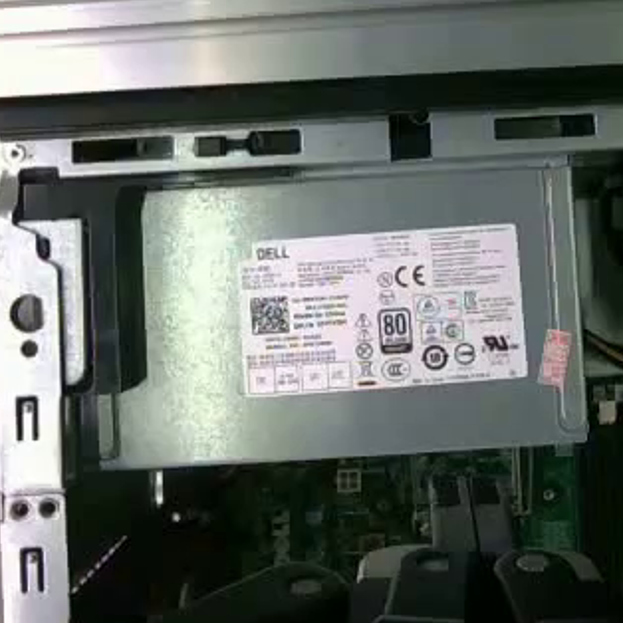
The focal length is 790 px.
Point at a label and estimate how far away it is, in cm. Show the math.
Location: (387, 310)
Edges: (240, 320), (521, 301)
Apparent size = √((521 - 240)² + (320 - 301)²) = 282 px
Real size ≈ 7.7 cm
Depth = focal length × real size / apparent size = 790 × 7.7 / 282 = 21.6 cm
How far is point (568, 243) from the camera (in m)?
0.22
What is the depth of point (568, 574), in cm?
10.9
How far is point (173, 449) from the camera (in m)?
0.21
